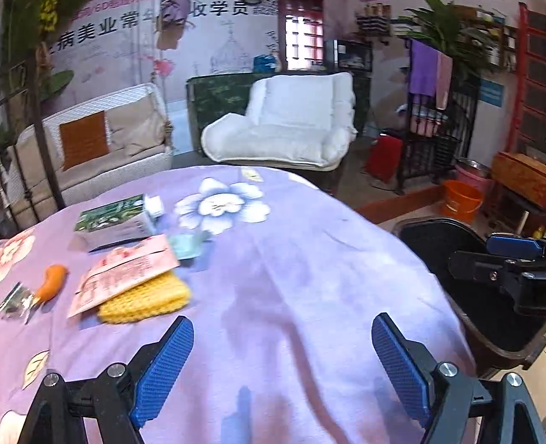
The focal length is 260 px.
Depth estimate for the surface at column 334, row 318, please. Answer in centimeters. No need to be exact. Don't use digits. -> twenty centimetres
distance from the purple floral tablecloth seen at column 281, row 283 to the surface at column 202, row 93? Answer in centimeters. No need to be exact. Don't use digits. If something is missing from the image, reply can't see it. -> two hundred fourteen centimetres
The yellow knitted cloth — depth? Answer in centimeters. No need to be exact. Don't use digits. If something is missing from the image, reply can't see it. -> twenty-one centimetres
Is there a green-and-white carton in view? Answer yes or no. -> yes
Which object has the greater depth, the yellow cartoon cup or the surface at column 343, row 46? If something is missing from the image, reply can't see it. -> can't see it
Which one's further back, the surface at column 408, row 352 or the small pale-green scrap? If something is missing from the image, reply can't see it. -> the small pale-green scrap
